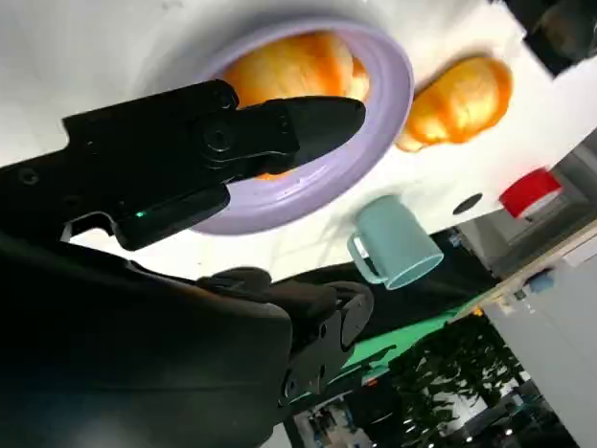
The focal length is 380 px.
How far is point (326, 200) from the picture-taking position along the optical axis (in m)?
0.348

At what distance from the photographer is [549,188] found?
24.82 inches

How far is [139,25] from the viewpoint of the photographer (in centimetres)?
17.7

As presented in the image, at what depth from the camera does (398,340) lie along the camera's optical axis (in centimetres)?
103.3

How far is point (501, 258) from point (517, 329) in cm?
59.2

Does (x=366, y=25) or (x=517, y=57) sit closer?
(x=366, y=25)

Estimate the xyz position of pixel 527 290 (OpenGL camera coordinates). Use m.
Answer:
(1.295, -0.377, -2.097)

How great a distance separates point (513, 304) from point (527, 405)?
2.249 metres

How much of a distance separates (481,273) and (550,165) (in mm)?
503

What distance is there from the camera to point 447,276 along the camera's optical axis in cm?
103.5

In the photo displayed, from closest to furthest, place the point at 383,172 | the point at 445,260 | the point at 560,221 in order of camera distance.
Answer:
the point at 383,172, the point at 445,260, the point at 560,221

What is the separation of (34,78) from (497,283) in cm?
117.3

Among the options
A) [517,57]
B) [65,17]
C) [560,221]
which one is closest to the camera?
[65,17]

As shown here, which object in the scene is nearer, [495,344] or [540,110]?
[540,110]

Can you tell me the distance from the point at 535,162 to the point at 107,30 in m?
0.637

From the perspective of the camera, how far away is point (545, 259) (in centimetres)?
170.3

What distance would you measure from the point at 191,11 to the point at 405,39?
5.94 inches

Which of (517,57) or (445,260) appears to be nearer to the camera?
(517,57)

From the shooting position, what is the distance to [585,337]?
6.282ft

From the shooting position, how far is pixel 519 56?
0.336 metres

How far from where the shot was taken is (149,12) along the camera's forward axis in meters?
0.174

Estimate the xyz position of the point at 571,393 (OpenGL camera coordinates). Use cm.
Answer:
(152.9, -95.5, -206.1)

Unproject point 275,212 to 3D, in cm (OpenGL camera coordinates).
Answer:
(-2.1, 1.0, -34.0)
